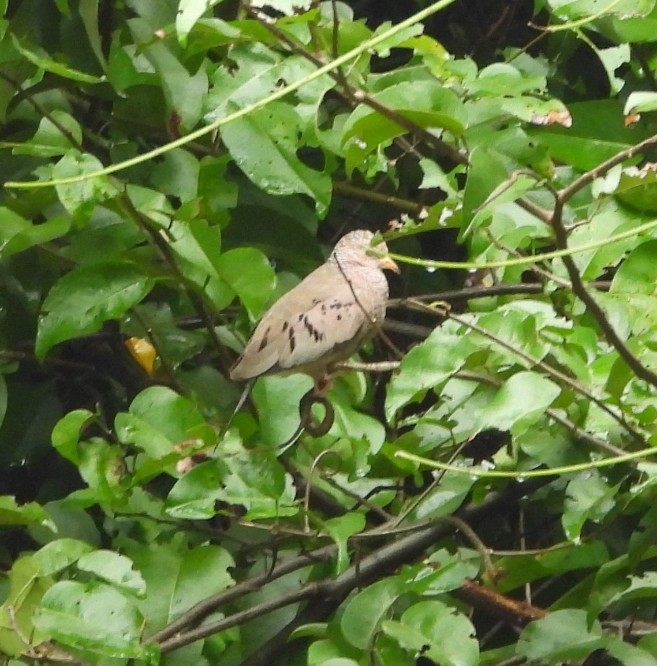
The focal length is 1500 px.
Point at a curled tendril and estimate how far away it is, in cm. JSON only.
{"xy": [308, 414], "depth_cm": 106.4}
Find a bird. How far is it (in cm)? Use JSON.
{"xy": [322, 315], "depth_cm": 107.2}
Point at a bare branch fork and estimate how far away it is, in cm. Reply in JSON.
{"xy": [328, 587], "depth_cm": 106.9}
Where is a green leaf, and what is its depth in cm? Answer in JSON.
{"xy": [234, 486], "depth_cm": 99.1}
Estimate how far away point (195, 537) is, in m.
1.097
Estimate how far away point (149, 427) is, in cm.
99.9
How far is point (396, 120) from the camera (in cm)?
93.0
